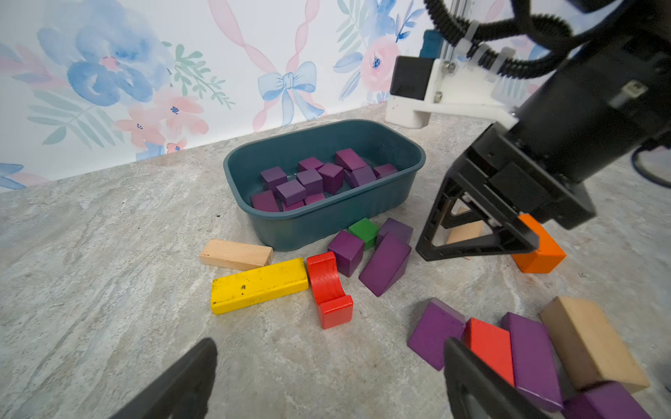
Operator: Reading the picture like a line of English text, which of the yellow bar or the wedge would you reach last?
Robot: the wedge
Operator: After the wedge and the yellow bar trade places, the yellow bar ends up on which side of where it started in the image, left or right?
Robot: right
